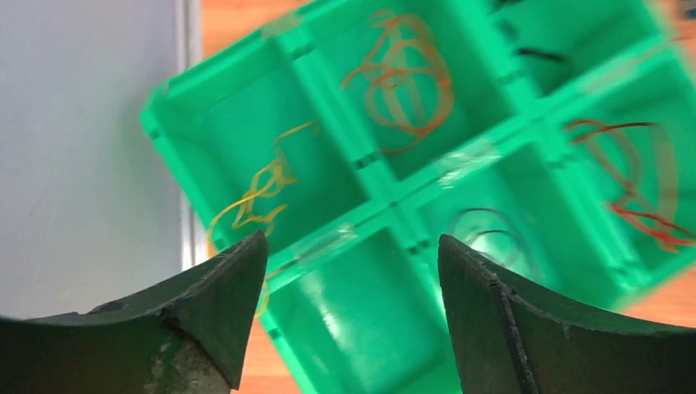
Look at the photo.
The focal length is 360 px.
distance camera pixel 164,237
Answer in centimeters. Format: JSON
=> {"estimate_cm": 31.9}
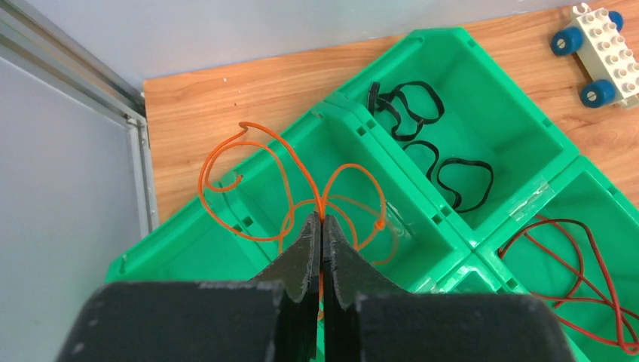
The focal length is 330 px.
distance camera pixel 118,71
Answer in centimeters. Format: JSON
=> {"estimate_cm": 31.8}
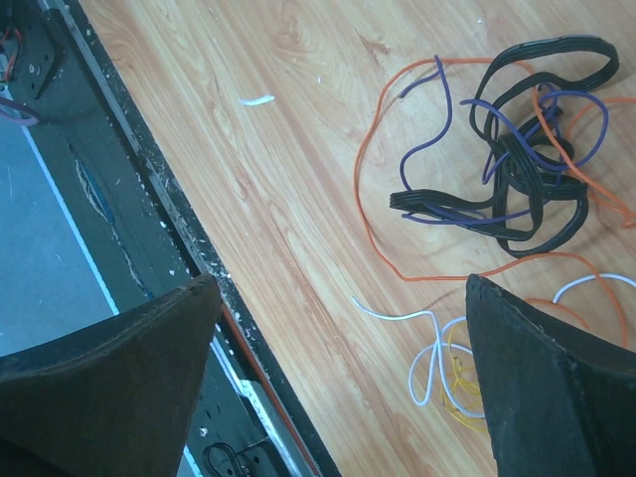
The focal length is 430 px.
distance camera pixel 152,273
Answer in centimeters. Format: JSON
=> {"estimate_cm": 41.2}
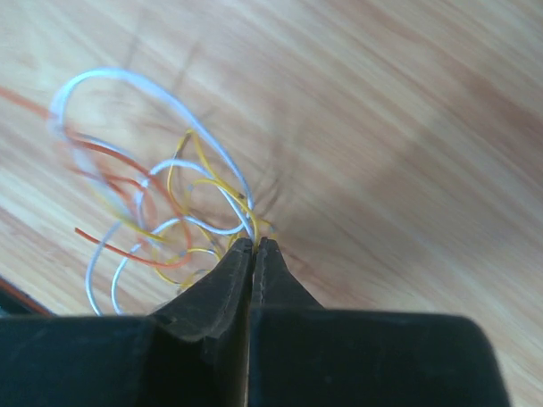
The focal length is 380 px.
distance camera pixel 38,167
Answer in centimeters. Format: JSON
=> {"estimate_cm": 18.9}
